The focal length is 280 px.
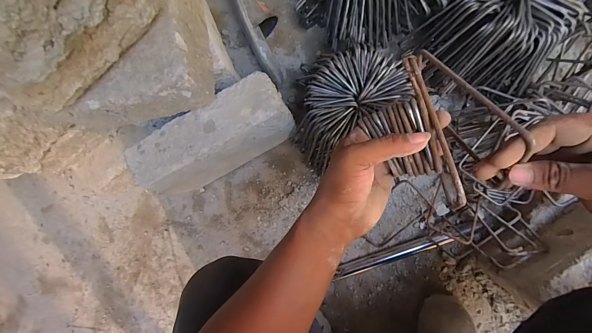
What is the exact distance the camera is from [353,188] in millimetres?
230

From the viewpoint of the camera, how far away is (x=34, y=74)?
0.836 ft

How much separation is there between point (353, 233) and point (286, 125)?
0.967ft

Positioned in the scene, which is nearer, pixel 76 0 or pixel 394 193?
pixel 76 0

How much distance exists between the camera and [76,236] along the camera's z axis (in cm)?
70.4

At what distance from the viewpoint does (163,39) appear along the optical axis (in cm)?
34.7

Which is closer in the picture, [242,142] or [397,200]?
[242,142]

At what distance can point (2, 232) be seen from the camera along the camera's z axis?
0.778 metres

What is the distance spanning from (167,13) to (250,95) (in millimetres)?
145

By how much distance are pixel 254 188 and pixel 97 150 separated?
34.5 cm

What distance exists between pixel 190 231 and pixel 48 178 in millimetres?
396

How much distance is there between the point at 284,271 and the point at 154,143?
325mm

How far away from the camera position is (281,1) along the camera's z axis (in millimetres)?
656

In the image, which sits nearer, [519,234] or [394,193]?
[519,234]

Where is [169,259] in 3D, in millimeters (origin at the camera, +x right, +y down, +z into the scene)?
(-296, 217, 661)

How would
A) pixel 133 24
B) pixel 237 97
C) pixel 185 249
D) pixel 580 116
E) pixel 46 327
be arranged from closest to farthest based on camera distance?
pixel 580 116 < pixel 133 24 < pixel 237 97 < pixel 185 249 < pixel 46 327

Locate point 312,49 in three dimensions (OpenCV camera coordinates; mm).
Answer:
(37, -264, 637)

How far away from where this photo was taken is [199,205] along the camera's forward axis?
2.148ft

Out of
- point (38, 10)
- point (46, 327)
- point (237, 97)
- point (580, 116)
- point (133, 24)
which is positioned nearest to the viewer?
point (580, 116)

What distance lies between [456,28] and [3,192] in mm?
1128

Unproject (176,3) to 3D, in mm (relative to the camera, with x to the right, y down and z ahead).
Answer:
(-150, -205, 356)

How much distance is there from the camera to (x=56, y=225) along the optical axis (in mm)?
722

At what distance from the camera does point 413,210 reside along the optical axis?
1.906 ft
